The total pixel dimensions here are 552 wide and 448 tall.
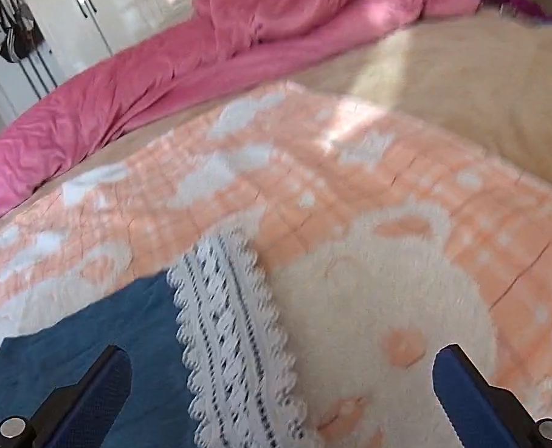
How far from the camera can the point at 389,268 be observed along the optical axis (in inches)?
9.07

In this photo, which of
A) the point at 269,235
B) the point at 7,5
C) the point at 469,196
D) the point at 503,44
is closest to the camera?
the point at 469,196

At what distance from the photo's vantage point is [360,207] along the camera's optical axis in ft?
0.96

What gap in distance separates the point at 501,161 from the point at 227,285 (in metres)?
0.24

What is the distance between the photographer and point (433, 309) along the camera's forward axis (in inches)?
7.62

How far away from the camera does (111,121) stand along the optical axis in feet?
2.65

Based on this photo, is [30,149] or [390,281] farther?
[30,149]

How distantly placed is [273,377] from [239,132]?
0.41m

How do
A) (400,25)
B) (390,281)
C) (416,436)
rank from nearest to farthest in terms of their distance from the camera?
(416,436) < (390,281) < (400,25)

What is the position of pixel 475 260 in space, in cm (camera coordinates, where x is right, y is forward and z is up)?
(12.4, 20.9, -2.1)

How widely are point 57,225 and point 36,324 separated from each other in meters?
0.23

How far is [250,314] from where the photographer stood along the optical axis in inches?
8.84

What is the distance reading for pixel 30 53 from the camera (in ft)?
8.32

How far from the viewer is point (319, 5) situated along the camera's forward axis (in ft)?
2.24

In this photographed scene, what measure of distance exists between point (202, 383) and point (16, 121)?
0.99 m

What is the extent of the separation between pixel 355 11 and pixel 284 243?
65.4 cm

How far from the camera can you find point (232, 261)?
26.3 cm

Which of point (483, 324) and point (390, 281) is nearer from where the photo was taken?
point (483, 324)

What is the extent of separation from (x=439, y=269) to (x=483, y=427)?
0.515 ft

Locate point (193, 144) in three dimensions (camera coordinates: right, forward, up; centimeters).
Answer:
(-12.5, 55.2, 12.1)

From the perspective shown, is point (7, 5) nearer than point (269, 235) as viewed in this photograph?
No

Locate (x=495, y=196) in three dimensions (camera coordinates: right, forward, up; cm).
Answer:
(16.3, 24.4, 2.2)

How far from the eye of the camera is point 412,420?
0.15 meters
